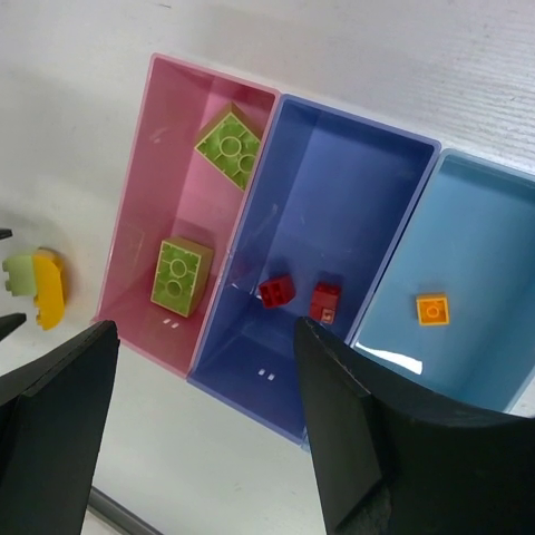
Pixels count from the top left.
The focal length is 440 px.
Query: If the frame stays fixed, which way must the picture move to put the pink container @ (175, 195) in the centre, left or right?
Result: right
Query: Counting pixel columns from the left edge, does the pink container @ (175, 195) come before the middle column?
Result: yes
